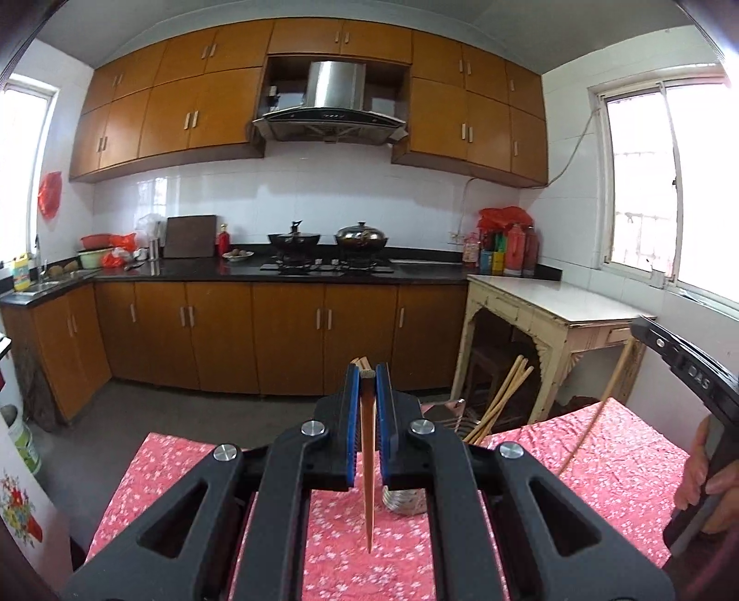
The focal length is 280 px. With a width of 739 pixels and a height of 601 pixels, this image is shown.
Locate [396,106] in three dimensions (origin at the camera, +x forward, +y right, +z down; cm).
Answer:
(164.5, 18.8, -135.2)

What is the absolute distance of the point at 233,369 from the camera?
4.679 ft

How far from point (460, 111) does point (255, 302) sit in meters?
1.644

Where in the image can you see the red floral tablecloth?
(601, 472)

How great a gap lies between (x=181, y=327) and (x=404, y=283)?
4.030 ft

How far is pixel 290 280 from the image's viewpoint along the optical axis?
1349mm

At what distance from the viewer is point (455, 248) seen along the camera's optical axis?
2041 millimetres

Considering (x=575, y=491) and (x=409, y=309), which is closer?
(x=575, y=491)

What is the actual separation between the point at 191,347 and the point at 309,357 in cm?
67.8

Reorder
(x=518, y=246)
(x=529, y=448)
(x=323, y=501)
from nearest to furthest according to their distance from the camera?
(x=323, y=501) < (x=529, y=448) < (x=518, y=246)

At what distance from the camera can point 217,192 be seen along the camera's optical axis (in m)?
1.646

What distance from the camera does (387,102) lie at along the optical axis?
1.673 m

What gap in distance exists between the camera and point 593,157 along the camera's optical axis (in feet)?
3.916

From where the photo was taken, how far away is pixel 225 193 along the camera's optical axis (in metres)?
1.661

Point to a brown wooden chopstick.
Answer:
(368, 486)

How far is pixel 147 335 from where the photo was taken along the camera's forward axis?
4.177 feet

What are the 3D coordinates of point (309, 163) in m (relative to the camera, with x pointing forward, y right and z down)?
(1.717, -0.394, -0.909)

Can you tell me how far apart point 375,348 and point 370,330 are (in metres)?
0.113

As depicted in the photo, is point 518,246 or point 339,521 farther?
point 518,246

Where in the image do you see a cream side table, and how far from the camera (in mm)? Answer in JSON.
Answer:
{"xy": [554, 305], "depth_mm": 922}
